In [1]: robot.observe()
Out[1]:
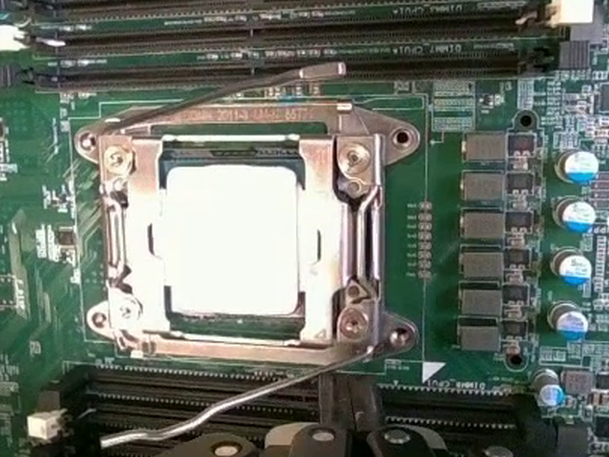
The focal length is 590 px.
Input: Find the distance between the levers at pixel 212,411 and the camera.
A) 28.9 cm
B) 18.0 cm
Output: B) 18.0 cm
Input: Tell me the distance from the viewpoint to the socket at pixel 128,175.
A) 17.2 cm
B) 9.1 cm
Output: A) 17.2 cm
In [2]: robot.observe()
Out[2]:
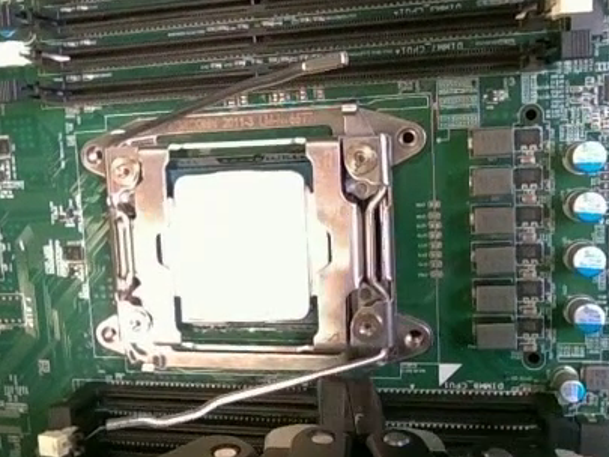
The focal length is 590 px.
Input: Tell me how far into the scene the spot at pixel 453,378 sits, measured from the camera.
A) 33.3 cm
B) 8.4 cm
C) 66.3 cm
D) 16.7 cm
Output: D) 16.7 cm
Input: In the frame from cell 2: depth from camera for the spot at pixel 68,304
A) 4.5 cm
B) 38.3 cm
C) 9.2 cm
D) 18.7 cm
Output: D) 18.7 cm
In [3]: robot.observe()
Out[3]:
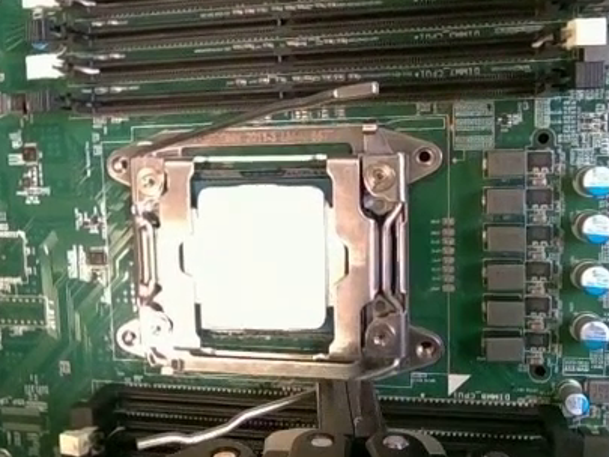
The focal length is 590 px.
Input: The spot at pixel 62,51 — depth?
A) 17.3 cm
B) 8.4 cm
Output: A) 17.3 cm
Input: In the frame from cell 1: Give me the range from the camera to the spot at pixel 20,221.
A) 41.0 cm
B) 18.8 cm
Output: B) 18.8 cm
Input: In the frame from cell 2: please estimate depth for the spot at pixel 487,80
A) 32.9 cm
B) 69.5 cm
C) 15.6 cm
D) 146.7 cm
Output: C) 15.6 cm
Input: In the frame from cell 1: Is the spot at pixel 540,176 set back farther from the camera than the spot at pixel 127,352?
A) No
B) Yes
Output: A) No
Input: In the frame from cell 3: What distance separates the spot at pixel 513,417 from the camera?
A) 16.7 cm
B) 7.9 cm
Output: A) 16.7 cm
